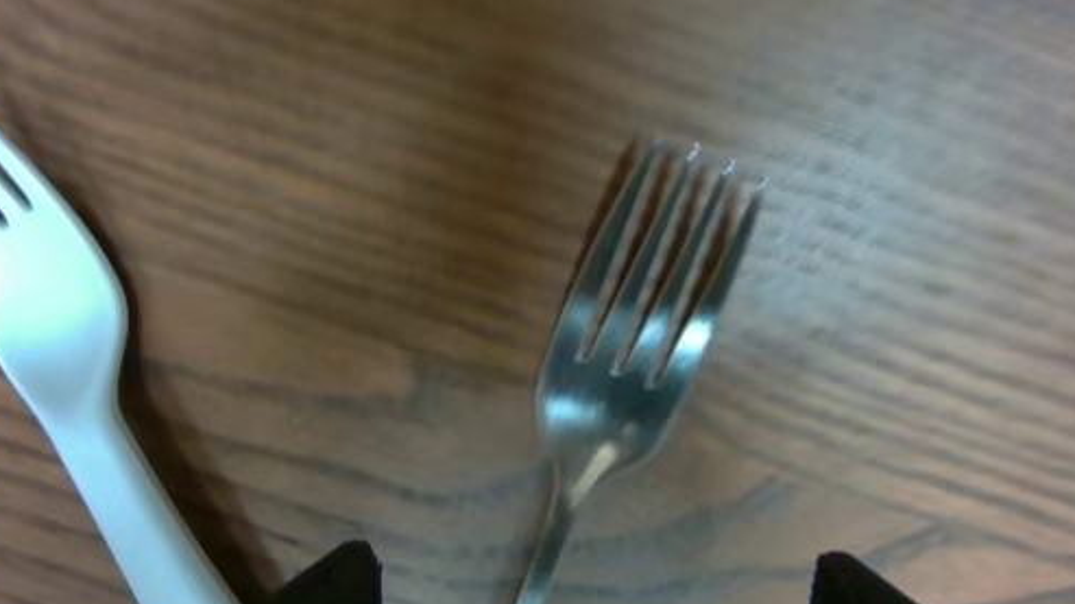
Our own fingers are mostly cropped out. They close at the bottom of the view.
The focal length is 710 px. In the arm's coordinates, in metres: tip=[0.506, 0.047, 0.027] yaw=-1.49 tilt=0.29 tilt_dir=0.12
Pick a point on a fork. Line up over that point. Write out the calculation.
Fork: pixel (9, 243)
Going straight down, the gripper lands at: (597, 482)
Error right in the picture ≈ -0.100 m
Error up in the picture ≈ 0.042 m
Picture right, in the arm's axes = (cos(yaw), sin(yaw)) = (cos(-1.49), sin(-1.49)) = (0.081, -0.997)
Picture up, in the arm's axes = (-sin(yaw), cos(yaw)) = (0.997, 0.081)
Move = error right * picture right + error up * picture up = -0.100 * (0.081, -0.997) + 0.042 * (0.997, 0.081) = (0.034, 0.103) m
New position = tip + move = (0.506, 0.047) + (0.034, 0.103) = (0.540, 0.150) m
Distance to move = sqrt(0.034^2 + 0.103^2) = 0.108 m
Already lined up (within 0.02 m)? 0.108 >= 0.02, so no
